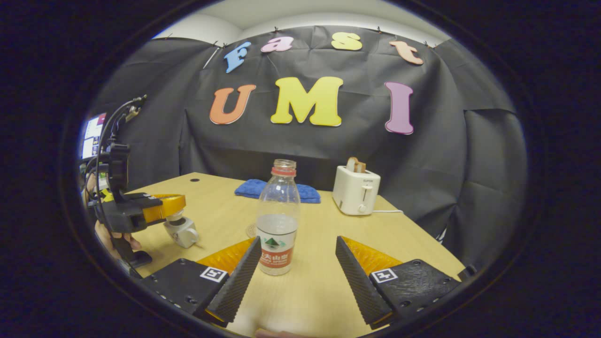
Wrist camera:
At what distance from the camera does the point at <189, 246> appear? Use inches.
Answer:
approx. 8.5 inches
The point at <213, 102> is how far from the camera? Use inches.
Answer:
approx. 33.0 inches
In this picture, how far from the camera is the point at <308, 74>? Use inches.
Answer:
approx. 25.9 inches
The point at <262, 78> — depth? Use inches.
Answer:
approx. 29.3 inches
